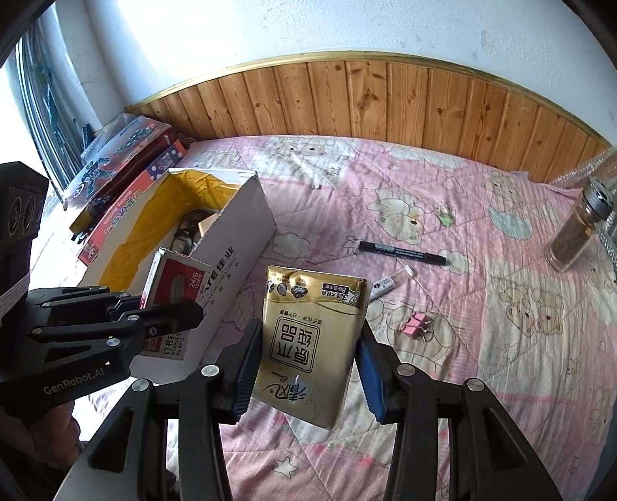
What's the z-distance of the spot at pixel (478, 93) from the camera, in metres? 0.341 m
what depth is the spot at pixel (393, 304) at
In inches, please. 11.8 in
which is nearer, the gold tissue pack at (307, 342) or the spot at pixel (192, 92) The gold tissue pack at (307, 342)
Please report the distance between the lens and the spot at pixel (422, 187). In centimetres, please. 42.6 cm
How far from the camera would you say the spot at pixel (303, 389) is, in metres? 0.097 m
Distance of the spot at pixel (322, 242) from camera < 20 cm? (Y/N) N
